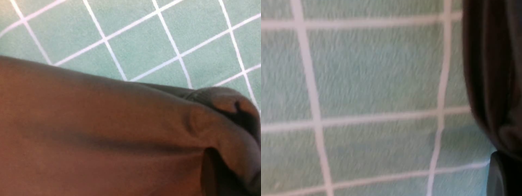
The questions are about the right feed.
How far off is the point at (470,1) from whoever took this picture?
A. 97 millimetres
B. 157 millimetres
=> A. 97 millimetres
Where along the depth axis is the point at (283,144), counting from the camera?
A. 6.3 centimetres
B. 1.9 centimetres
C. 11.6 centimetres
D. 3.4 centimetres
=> C. 11.6 centimetres
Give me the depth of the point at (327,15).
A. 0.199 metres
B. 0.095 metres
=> B. 0.095 metres
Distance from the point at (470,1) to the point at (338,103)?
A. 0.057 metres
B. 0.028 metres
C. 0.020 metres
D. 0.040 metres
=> A. 0.057 metres
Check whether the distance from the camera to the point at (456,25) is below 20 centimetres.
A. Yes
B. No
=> A. Yes
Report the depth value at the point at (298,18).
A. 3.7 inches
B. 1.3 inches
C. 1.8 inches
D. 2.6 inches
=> A. 3.7 inches
